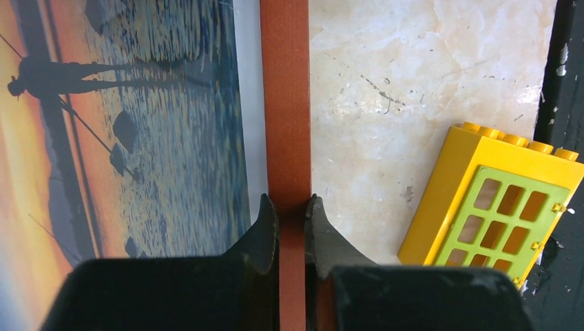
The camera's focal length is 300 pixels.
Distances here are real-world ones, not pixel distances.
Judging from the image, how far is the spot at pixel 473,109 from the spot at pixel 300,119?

0.117 m.

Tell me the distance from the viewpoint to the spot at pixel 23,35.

0.168 m.

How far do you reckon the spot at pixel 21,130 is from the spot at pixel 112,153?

0.059 m.

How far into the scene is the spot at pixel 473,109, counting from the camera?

0.181 m.

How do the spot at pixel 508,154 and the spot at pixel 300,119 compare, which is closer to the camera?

The spot at pixel 300,119.

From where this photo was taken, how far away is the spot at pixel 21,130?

0.187 m.

